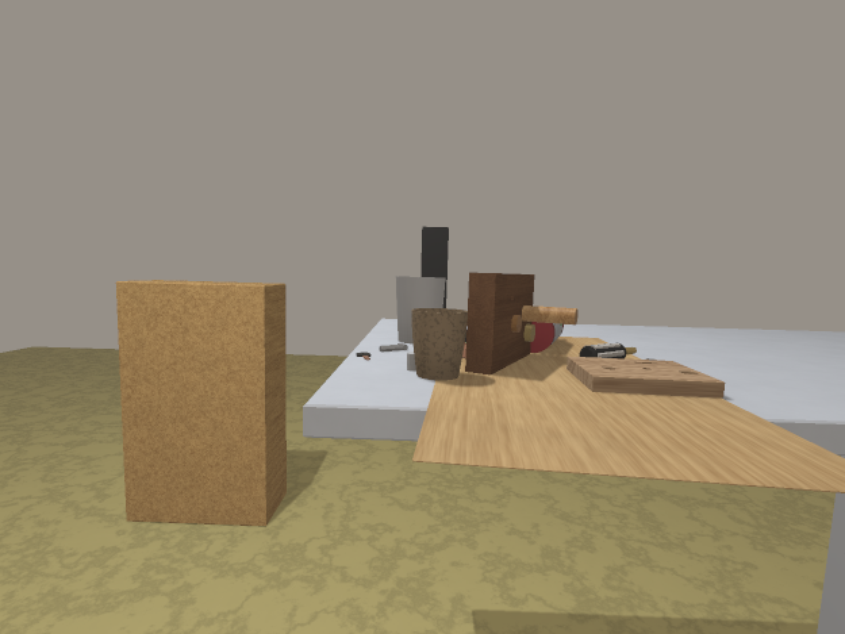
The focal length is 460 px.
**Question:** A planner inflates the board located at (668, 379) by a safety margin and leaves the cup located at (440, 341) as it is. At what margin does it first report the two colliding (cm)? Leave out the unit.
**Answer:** 13

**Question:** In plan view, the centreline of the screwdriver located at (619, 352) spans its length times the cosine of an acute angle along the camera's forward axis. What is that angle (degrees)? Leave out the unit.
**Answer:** 55

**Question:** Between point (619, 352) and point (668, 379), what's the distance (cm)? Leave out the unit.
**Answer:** 15

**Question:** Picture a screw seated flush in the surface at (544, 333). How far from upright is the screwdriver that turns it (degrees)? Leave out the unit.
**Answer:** 90

